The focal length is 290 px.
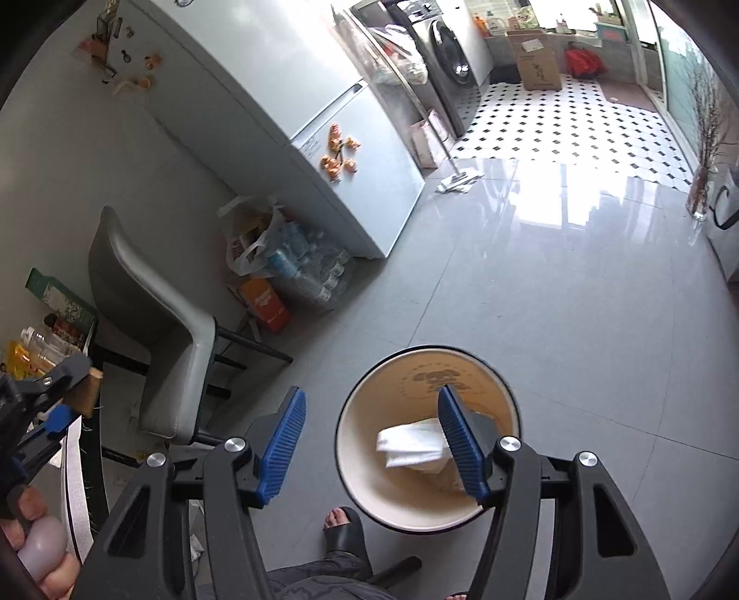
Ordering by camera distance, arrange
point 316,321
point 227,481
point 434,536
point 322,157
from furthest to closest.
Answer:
point 316,321 > point 322,157 > point 434,536 > point 227,481

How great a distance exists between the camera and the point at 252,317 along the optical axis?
127.4 cm

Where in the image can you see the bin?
(427, 439)

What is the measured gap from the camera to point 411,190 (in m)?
1.09

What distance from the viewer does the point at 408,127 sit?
1.07 metres

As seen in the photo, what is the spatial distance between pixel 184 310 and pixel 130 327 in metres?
0.41

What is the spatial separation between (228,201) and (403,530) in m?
1.26

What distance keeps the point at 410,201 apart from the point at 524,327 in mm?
693

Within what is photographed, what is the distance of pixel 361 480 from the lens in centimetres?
34.9

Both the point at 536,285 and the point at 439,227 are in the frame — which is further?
the point at 439,227

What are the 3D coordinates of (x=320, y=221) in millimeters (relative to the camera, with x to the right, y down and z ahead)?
(-179, -351, 989)

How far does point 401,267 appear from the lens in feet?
3.38

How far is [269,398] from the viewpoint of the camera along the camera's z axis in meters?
1.04

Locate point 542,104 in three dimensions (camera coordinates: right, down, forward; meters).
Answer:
(1.053, -1.294, 1.108)

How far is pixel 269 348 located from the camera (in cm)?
100.1

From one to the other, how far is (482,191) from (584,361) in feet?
2.53

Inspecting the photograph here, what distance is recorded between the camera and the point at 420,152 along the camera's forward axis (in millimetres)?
1158

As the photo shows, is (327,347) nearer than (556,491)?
No
